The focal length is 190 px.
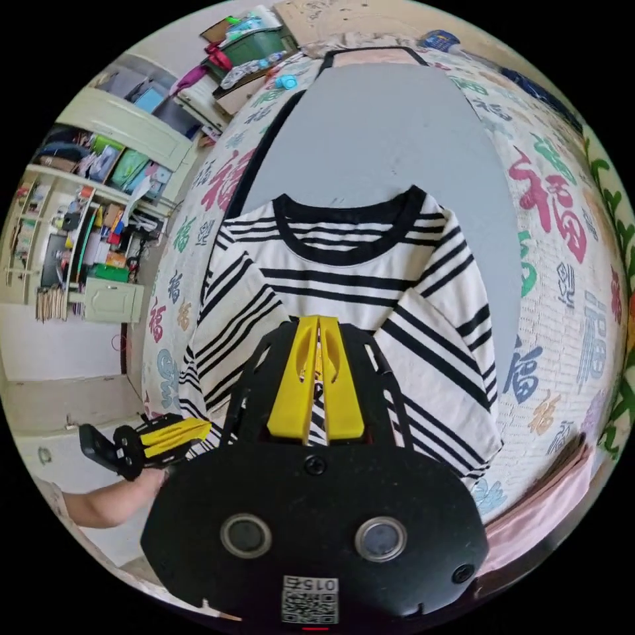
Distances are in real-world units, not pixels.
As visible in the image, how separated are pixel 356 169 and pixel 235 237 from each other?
0.27 metres

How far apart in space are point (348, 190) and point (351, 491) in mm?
365

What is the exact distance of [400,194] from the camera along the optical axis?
0.24 meters

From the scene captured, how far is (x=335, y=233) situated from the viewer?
0.913ft

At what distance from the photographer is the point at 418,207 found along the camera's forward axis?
232 millimetres

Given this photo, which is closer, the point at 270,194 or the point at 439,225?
the point at 439,225

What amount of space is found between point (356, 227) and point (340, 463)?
301 millimetres

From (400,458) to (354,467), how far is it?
1.5cm

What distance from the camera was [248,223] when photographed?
32.9cm

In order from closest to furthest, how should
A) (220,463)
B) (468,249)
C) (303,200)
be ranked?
1. (220,463)
2. (468,249)
3. (303,200)

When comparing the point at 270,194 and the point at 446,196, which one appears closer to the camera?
the point at 446,196

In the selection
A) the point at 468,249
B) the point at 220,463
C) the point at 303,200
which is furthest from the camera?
the point at 303,200

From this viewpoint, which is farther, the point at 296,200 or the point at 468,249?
the point at 296,200

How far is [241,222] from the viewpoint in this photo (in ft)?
1.10

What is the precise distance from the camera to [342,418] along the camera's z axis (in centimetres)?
6.4

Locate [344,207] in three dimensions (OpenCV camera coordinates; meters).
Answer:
(0.045, -0.195, 0.274)

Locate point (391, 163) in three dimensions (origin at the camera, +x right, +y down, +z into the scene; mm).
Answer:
(134, -294, 250)

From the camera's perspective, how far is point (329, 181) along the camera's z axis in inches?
11.22

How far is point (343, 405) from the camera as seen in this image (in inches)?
2.67

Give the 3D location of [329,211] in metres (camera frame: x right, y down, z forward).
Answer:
(0.019, -0.188, 0.280)

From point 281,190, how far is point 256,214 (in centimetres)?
7.0

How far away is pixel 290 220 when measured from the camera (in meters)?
0.30

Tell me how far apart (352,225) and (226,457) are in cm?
31.1
